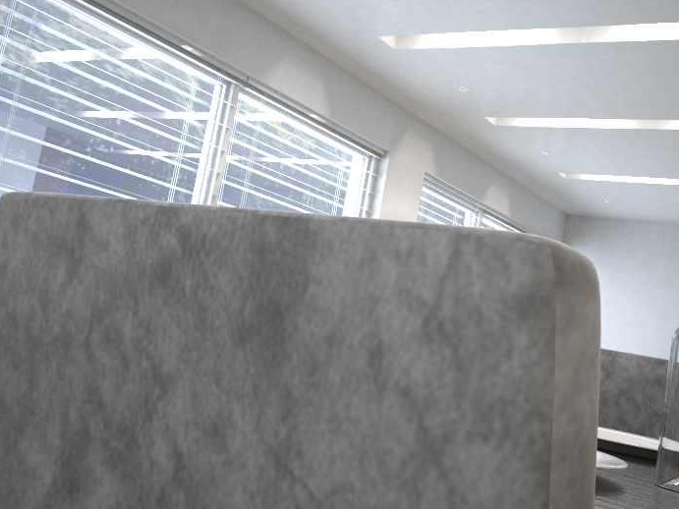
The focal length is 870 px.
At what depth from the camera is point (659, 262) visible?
9746mm

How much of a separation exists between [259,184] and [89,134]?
1.48m

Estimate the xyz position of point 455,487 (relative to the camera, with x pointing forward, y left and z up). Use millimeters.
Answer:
(326, -42, -84)

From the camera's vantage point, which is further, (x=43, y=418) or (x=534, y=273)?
(x=43, y=418)

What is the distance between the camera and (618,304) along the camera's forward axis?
9.91 m

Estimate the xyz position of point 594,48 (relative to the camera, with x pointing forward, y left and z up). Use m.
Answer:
(4.89, -1.43, 1.16)

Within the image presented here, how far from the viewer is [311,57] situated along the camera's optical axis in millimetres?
5715

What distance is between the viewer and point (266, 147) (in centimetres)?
569

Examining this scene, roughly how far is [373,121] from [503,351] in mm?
6251

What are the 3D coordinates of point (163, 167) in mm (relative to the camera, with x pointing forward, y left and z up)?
(4904, 1007, 497)

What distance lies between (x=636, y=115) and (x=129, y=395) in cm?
606

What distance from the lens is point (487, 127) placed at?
699cm

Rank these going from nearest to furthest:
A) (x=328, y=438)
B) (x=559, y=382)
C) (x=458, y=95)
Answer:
(x=559, y=382)
(x=328, y=438)
(x=458, y=95)

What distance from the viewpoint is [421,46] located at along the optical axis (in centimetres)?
537

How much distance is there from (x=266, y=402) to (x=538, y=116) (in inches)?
249

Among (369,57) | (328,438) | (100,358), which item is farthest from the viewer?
(369,57)

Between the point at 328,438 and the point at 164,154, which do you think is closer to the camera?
the point at 328,438

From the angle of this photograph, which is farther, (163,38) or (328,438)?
(163,38)

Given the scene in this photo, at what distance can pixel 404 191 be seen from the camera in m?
6.98

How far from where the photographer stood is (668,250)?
9.72 metres

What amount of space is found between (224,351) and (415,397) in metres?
0.10

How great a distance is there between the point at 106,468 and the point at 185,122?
4712mm

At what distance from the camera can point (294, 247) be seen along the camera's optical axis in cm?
38
